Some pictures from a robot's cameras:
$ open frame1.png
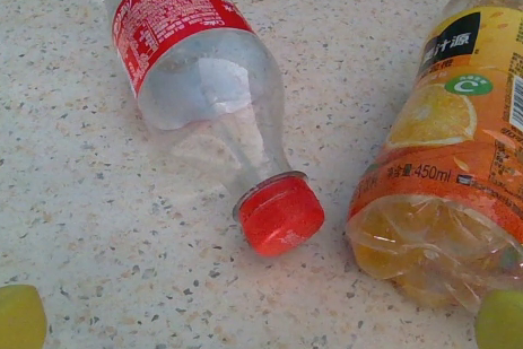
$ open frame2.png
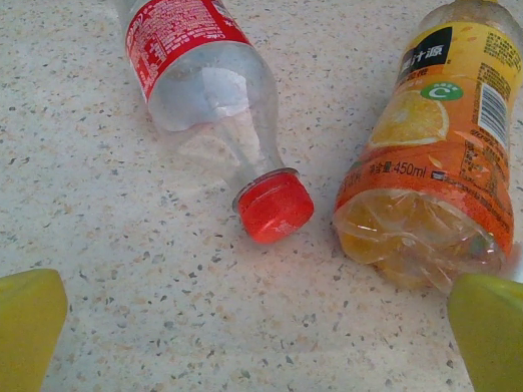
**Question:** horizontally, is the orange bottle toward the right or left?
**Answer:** right

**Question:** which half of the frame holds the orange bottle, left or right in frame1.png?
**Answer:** right

